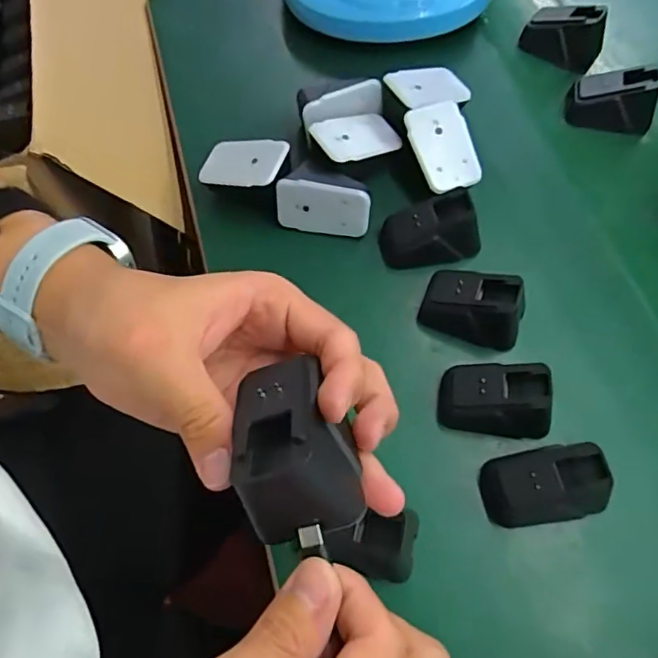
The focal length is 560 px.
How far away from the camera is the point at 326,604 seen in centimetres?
18.2

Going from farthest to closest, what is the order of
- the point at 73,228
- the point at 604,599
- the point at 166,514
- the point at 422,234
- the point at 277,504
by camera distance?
the point at 166,514
the point at 422,234
the point at 604,599
the point at 73,228
the point at 277,504

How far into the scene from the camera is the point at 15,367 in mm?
445

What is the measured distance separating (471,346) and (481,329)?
1.7 centimetres

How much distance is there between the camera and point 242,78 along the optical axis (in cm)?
54.8

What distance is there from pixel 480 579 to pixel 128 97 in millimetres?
468

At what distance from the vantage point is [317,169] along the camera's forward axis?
1.374 feet

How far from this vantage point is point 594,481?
31.5 centimetres

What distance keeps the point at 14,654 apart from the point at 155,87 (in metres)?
0.455

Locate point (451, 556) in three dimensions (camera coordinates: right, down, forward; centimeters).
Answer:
(7.5, 14.0, 33.9)

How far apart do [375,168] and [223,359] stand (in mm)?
245

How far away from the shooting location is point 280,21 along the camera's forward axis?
544 mm

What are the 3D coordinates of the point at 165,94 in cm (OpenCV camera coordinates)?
(-15.2, -21.6, 51.9)

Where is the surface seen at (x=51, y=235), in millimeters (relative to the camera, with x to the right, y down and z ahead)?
(-134, -44, 266)

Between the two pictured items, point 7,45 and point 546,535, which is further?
point 7,45

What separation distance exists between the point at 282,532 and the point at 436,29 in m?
0.463

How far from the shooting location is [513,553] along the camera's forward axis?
33.5 cm

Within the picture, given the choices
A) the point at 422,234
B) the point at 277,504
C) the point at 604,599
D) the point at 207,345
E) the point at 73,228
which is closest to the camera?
the point at 277,504

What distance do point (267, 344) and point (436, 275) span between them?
0.188 meters

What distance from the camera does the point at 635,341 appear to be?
1.323 ft

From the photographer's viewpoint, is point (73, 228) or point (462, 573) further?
point (462, 573)

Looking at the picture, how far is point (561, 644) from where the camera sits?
1.024 feet

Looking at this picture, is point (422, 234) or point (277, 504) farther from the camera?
point (422, 234)
